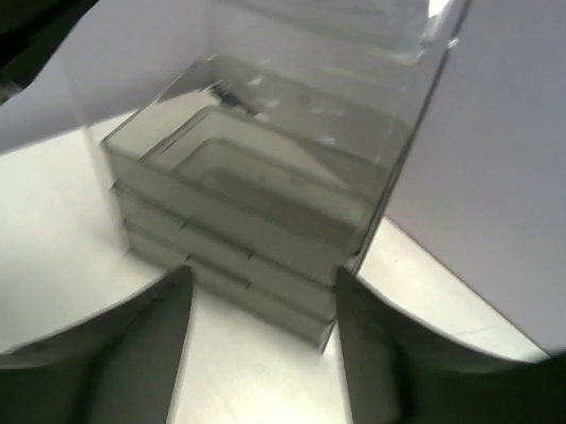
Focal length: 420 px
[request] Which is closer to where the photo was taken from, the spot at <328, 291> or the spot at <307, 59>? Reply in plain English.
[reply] Checking the spot at <328, 291> against the spot at <307, 59>, the one with less depth is the spot at <328, 291>.
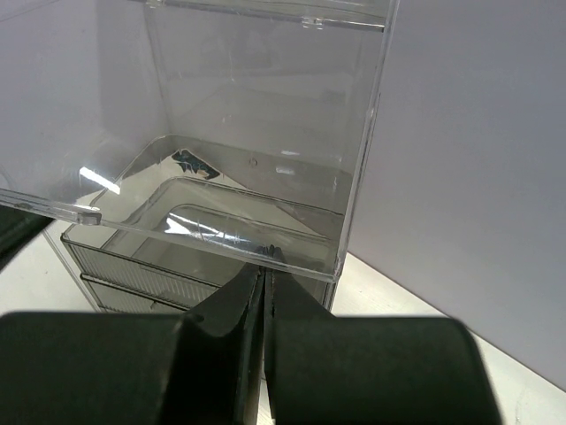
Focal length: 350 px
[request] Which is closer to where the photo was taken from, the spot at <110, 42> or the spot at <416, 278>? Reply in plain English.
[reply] Checking the spot at <110, 42> against the spot at <416, 278>, the one with less depth is the spot at <110, 42>.
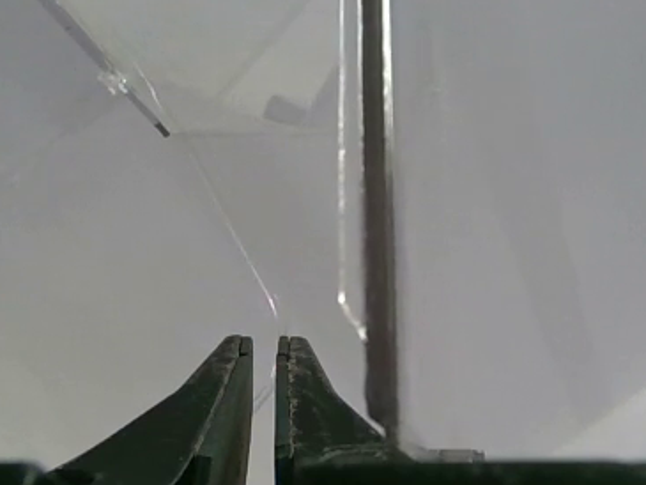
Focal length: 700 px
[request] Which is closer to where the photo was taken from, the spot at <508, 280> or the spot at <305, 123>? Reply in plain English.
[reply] Checking the spot at <508, 280> against the spot at <305, 123>, the one with less depth is the spot at <305, 123>.
